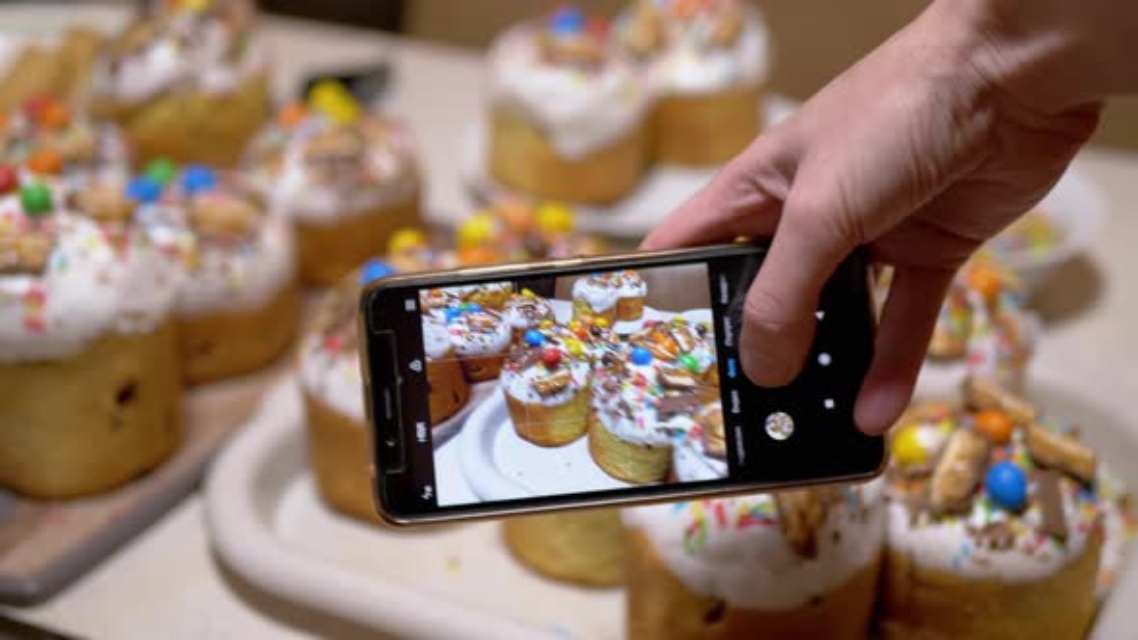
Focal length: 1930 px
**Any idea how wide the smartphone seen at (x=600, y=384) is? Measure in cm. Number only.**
7.4

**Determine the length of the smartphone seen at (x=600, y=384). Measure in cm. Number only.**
15.0

